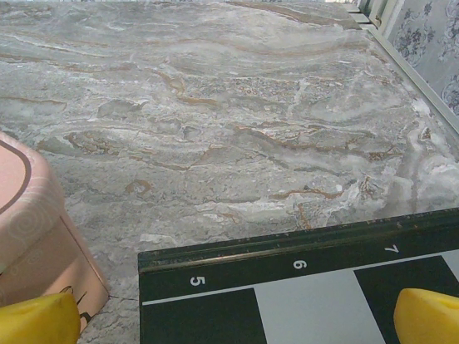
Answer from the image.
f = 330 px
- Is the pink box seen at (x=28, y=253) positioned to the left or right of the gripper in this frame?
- Left!
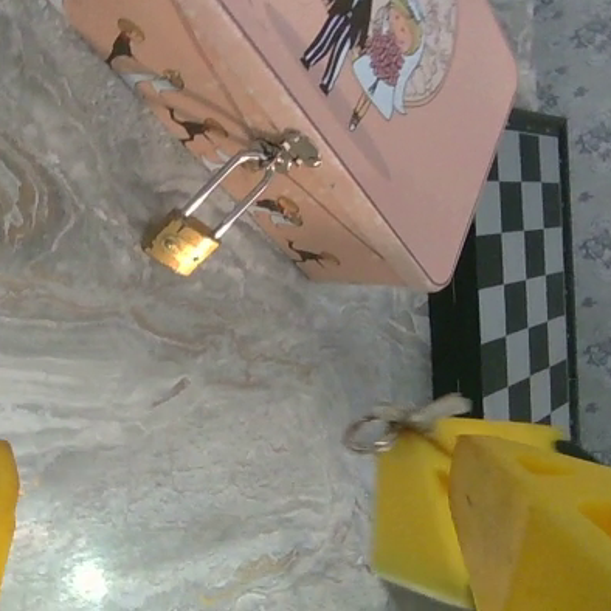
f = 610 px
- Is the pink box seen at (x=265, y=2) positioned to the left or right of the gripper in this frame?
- Right!
